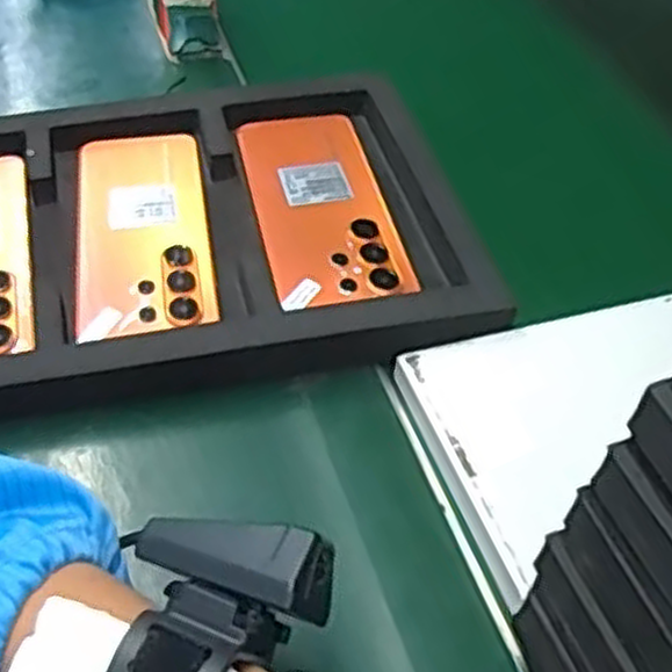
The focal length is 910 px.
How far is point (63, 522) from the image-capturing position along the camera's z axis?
0.35 metres

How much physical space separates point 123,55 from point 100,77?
0.03 meters

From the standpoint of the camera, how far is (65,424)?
1.492ft

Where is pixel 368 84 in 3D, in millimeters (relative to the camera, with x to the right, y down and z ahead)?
(21, -168, 600)

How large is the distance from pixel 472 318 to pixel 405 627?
0.16 metres

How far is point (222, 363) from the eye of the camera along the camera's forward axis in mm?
465

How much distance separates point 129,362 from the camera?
1.473 feet

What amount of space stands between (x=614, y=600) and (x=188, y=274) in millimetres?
264

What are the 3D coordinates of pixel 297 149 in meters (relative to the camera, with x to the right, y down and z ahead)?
(-0.026, -0.121, 0.581)

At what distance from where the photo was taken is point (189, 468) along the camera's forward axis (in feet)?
1.49

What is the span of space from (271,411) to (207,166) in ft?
0.59

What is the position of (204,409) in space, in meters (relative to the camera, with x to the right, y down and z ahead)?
(-0.069, 0.037, 0.474)

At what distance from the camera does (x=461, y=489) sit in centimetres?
44.9

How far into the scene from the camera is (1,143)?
0.55 m

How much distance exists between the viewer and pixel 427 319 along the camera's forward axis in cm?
48.6

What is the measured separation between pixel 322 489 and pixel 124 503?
3.69 inches

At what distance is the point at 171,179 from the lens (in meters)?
0.55

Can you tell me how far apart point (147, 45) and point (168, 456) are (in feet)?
1.18
